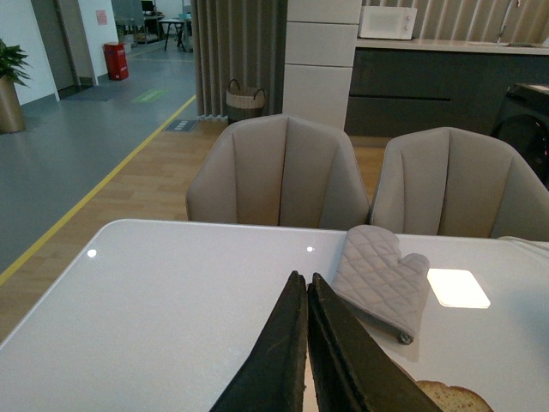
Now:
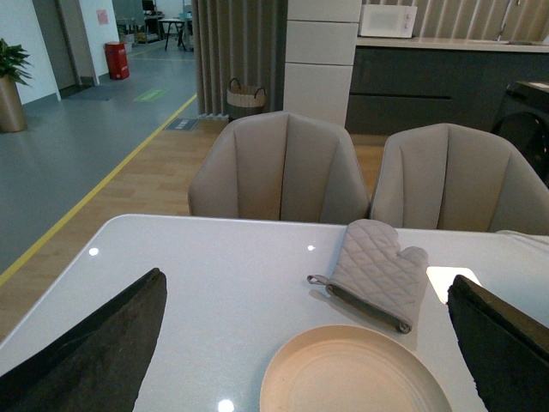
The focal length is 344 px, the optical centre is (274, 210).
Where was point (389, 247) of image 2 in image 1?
[389, 254]
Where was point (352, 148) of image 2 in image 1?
[352, 152]
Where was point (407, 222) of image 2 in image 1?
[407, 227]
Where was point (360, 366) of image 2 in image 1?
hidden
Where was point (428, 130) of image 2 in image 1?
[429, 133]
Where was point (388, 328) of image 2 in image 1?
[388, 338]
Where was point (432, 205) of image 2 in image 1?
[433, 210]
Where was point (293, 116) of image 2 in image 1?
[293, 119]
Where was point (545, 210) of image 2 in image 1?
[547, 216]
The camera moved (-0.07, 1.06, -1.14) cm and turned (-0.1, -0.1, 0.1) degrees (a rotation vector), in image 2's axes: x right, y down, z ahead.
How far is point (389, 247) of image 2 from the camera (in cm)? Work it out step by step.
In image 1: (389, 254)
Lens distortion: small
Corrected for the turn = (389, 254) rotated by (0.1, 0.1, -0.1) degrees = (390, 253)
Shift in y = 253 - 247 = 6 px, too small to triangulate
Depth by eye ≈ 65.9 cm
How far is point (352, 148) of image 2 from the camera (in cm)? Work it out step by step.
In image 1: (352, 152)
Lens distortion: small
Corrected for the turn = (352, 152) rotated by (0.1, 0.1, -0.1) degrees = (353, 151)
Shift in y = 151 - 148 = 3 px, too small to triangulate
Depth by eye ≈ 86.0 cm
